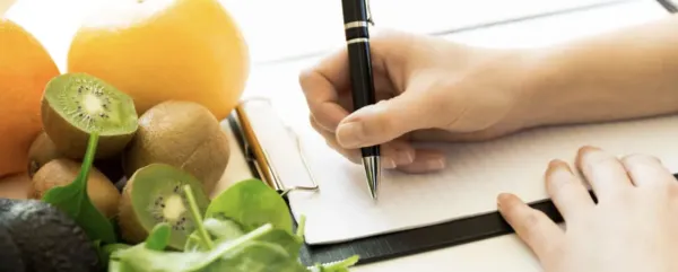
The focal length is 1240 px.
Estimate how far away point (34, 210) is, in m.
0.56
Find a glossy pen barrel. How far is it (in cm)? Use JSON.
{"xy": [362, 81], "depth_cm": 73.9}
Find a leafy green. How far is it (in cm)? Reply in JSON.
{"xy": [83, 201], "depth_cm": 59.9}
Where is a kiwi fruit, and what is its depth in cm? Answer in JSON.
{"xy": [180, 141], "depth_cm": 66.7}
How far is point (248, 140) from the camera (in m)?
0.77
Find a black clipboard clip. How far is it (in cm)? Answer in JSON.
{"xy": [263, 156], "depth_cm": 75.0}
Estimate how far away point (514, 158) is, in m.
0.74
